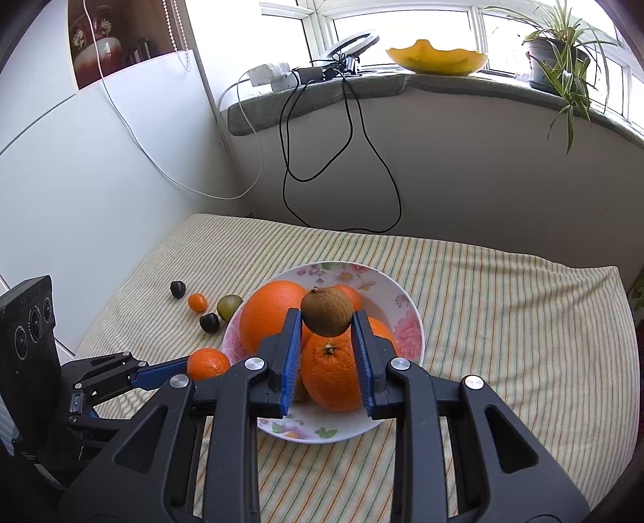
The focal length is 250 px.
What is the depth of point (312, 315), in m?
0.114
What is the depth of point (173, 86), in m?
0.384
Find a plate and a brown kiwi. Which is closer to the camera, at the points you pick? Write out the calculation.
Plate: pixel (407, 318), depth ≈ 19.5 cm
Brown kiwi: pixel (327, 311), depth ≈ 11.1 cm
Comparison: 11.1 < 19.5
Answer: brown kiwi
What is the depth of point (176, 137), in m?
0.440
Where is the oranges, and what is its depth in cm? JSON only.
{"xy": [330, 374], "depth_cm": 14.1}
